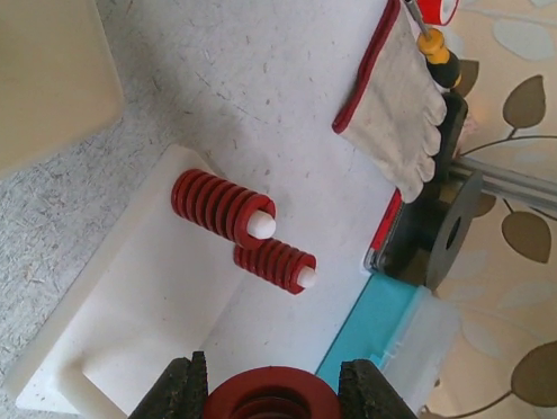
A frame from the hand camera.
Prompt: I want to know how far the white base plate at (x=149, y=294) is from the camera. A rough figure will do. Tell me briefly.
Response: Roughly 26cm.

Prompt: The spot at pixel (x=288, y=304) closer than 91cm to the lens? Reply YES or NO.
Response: YES

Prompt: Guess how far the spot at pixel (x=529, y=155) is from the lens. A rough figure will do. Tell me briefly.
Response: That's 71cm.

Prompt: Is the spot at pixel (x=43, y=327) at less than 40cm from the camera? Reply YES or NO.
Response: YES

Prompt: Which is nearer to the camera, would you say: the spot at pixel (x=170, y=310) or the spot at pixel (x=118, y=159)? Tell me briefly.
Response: The spot at pixel (x=118, y=159), it seems.

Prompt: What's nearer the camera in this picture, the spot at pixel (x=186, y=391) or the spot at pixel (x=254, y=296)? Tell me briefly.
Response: The spot at pixel (x=186, y=391) is nearer the lens.

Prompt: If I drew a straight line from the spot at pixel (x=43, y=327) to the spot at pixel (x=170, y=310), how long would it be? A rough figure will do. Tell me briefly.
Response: About 8cm, straight-line.

